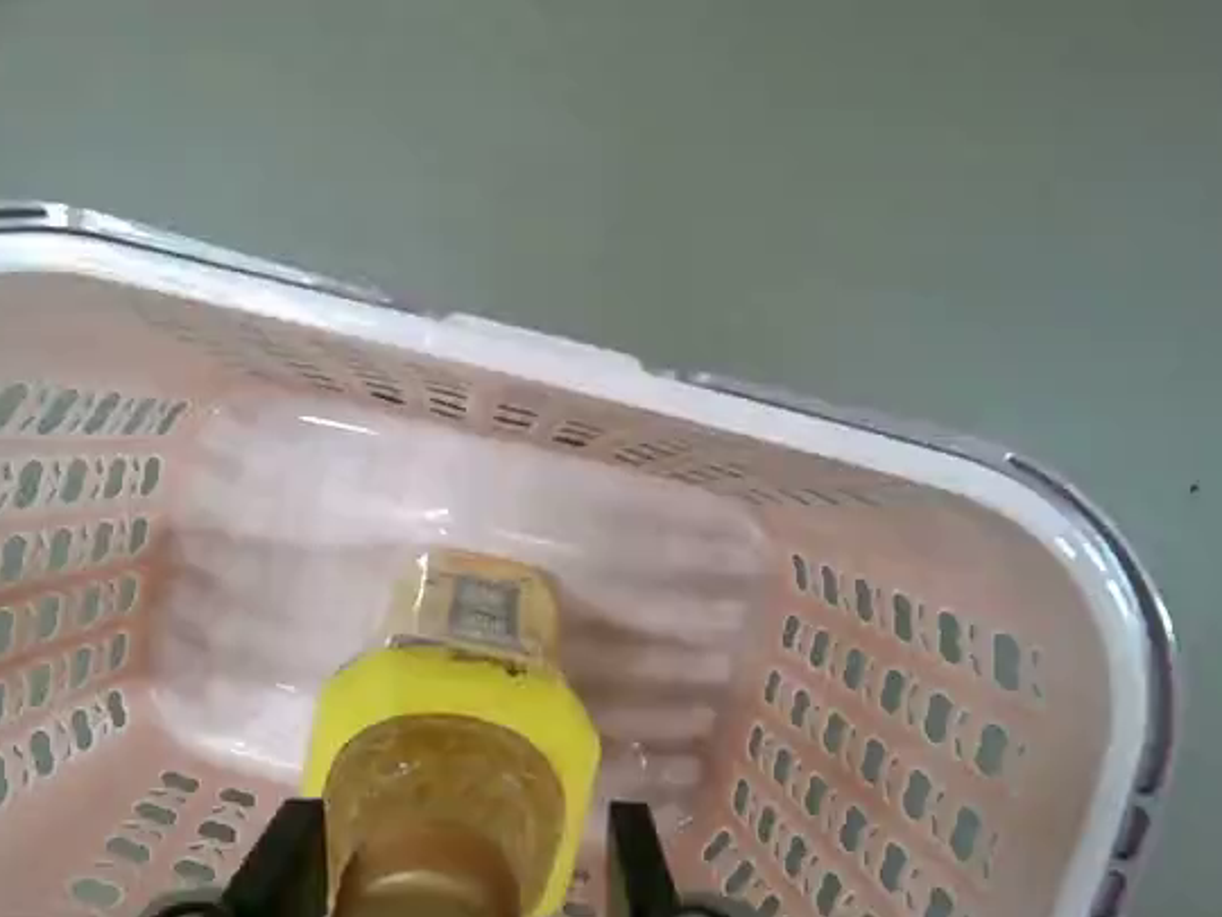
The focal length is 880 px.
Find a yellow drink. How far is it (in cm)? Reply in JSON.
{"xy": [460, 759], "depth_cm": 16.3}
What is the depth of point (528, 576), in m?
0.322
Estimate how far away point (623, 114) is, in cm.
32.6
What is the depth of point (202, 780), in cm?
33.6
